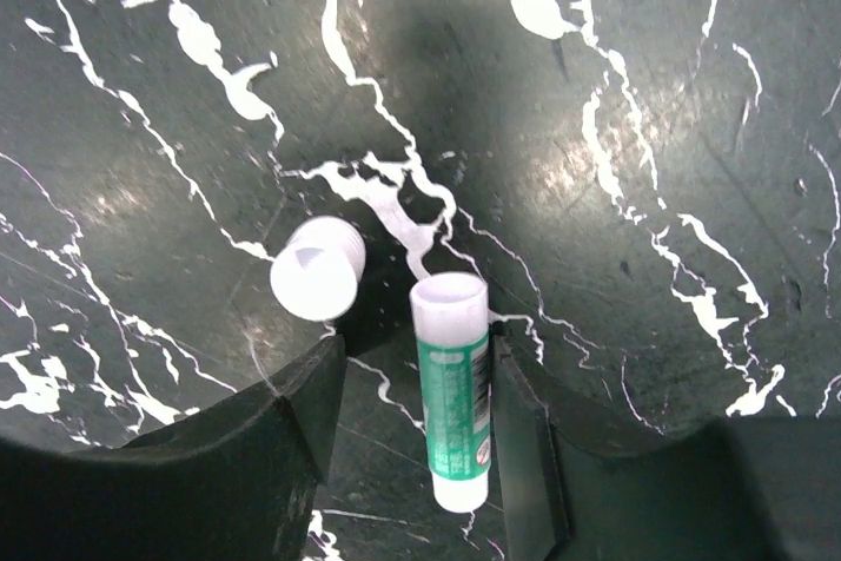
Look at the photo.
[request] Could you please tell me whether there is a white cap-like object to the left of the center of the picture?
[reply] Yes, there is.
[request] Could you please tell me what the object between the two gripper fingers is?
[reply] It is a glue stick with a green label.
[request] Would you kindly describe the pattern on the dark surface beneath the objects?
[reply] White, marble-like veins
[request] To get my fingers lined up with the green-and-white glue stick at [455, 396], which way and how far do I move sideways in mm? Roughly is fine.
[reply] 11 mm to the right
